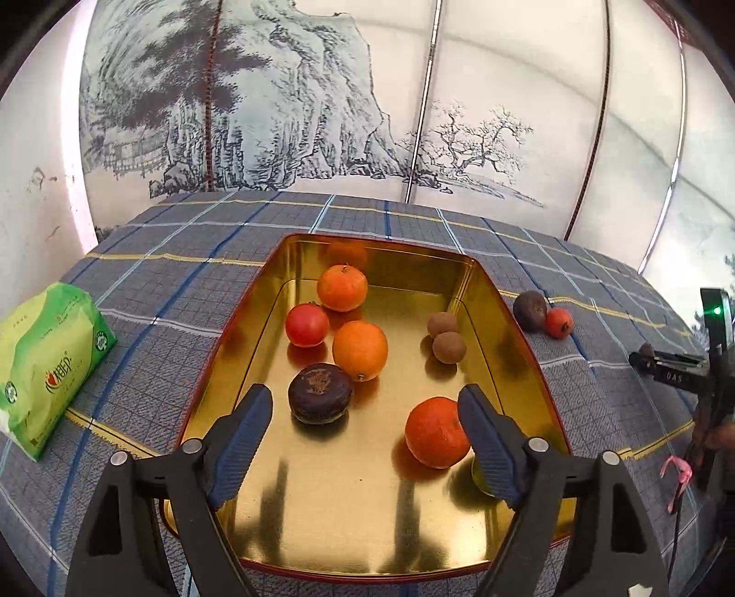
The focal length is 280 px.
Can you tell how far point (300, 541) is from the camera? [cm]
9.9 centimetres.
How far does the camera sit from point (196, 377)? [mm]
164 millimetres.
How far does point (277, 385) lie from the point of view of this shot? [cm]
17.1 centimetres.
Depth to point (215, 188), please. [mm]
579 millimetres.
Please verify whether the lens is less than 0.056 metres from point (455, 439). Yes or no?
No.
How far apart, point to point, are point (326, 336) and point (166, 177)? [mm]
682 millimetres.
